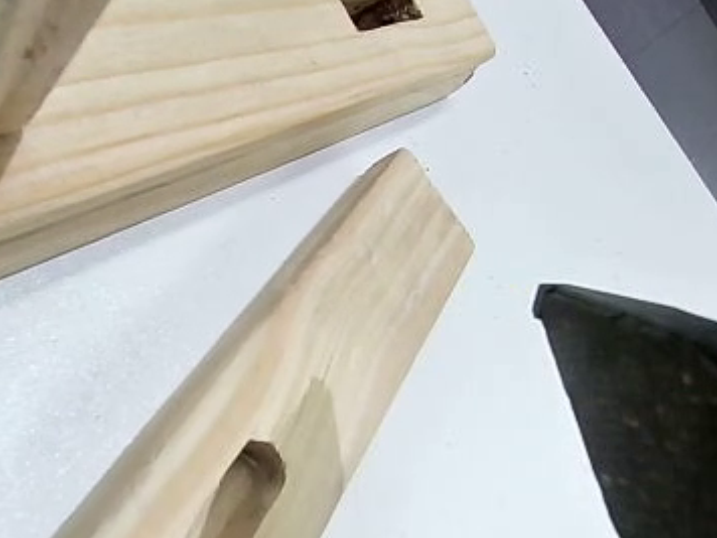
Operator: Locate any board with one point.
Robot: (109, 79)
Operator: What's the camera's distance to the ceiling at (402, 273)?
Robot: The camera can't see the ceiling from here.
